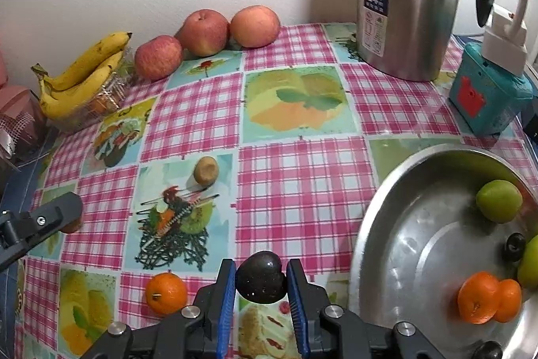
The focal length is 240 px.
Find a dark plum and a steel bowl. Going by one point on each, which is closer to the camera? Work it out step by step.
Dark plum: pixel (262, 277), depth: about 11.7 cm
Steel bowl: pixel (398, 245), depth: about 17.3 cm
Compare the depths: 11.7 < 17.3
Closer to the camera: dark plum
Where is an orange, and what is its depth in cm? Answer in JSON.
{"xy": [165, 293], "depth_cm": 17.2}
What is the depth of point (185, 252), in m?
0.213
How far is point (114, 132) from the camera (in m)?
0.307
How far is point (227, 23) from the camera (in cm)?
30.0
